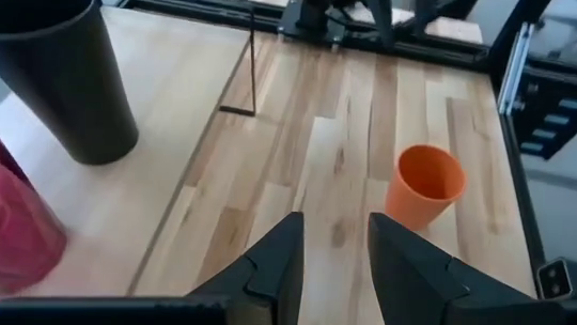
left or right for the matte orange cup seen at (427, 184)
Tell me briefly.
The matte orange cup seen at (427, 184)? right.
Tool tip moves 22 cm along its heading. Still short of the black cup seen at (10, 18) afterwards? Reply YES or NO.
NO
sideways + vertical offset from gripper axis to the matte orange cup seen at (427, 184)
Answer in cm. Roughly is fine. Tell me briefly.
Go 14 cm to the right and 11 cm down.
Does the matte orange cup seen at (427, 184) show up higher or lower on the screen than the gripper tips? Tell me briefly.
The matte orange cup seen at (427, 184) is higher in the image.
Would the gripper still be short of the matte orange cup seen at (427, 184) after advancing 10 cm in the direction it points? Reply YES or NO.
YES
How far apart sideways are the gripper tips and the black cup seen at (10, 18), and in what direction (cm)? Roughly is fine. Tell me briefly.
21 cm to the left, more or less.
